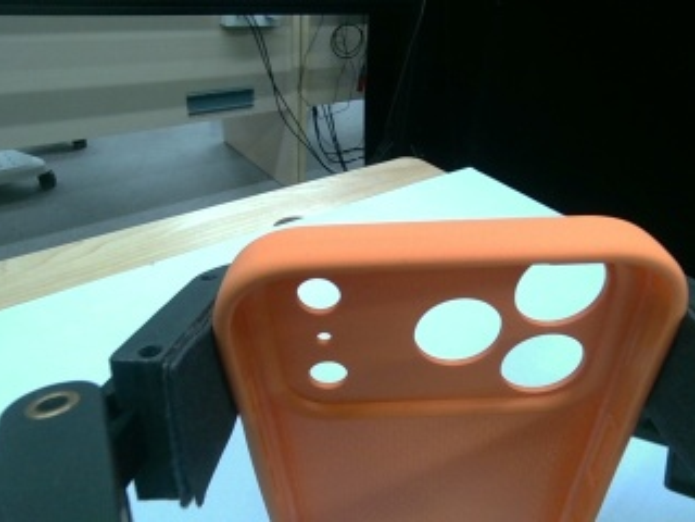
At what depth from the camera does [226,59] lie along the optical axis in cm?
142.3

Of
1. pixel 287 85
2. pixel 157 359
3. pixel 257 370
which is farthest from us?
pixel 287 85

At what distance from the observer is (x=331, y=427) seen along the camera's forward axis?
95 millimetres

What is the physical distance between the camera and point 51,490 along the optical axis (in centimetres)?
5.2

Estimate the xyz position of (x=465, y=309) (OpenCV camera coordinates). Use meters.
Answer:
(0.095, 0.039, 0.371)

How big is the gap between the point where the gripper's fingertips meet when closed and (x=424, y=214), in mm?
391

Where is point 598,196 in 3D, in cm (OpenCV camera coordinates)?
(68.5, -17.5, 123.0)

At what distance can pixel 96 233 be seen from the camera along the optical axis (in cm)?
152.3

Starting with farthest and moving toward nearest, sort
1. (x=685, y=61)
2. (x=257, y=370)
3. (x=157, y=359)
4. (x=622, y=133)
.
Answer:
(x=622, y=133) > (x=685, y=61) > (x=257, y=370) > (x=157, y=359)

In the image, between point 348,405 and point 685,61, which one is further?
point 685,61

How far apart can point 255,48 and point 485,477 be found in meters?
1.55

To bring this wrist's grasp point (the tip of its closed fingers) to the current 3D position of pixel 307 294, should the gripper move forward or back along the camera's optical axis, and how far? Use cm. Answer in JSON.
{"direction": "forward", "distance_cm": 26.2}

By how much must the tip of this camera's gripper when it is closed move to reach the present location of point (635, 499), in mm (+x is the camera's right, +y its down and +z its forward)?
(141, 127, 139)

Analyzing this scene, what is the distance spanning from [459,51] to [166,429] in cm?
158.1

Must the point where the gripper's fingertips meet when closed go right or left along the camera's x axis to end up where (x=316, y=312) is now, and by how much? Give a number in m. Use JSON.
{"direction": "left", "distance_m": 0.025}

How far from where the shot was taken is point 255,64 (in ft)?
4.87

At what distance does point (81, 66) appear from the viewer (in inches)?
48.21

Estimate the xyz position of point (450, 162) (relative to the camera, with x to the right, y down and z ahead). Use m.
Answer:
(0.380, -0.362, 1.698)

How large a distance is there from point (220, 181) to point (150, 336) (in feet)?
6.15

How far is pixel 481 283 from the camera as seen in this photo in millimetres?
78

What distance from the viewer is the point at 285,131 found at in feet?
5.73

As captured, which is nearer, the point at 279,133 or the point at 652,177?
the point at 652,177

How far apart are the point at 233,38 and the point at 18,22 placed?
1.678 ft

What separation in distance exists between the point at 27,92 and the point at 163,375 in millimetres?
1416

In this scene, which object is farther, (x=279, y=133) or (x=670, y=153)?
(x=279, y=133)

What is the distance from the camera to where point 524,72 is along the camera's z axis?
4.326 feet
